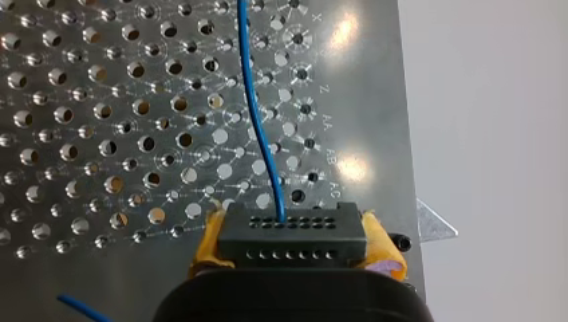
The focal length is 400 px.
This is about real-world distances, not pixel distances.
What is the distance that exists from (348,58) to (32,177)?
0.608 feet

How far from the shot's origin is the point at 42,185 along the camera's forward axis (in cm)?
21.5

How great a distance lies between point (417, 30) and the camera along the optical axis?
25.0cm

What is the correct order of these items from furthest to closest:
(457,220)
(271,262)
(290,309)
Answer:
1. (457,220)
2. (271,262)
3. (290,309)

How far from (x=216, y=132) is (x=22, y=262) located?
0.12 meters

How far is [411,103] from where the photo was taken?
0.25 m

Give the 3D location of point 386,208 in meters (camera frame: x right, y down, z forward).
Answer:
(0.061, 0.022, 0.243)

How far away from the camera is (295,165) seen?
0.766 feet

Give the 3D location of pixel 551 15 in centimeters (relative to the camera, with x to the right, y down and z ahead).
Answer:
(17.2, -10.2, 26.1)

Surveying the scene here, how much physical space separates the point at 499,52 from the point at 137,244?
0.820ft

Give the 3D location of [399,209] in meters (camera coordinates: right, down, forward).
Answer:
(0.069, 0.023, 0.244)

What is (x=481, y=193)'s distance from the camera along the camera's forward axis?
0.27 metres

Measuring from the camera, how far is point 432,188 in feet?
0.86

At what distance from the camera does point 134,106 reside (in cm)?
22.0

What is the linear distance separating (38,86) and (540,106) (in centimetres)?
30.3

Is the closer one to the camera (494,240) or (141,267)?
(141,267)

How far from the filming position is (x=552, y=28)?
0.26 meters

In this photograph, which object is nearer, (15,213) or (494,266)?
(15,213)

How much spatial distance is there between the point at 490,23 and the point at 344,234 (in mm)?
216

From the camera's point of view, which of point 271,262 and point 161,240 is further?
point 161,240

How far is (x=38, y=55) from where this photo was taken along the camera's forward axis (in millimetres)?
212

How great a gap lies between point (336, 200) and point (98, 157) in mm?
135

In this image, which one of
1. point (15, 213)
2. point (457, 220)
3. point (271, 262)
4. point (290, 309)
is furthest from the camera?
point (457, 220)
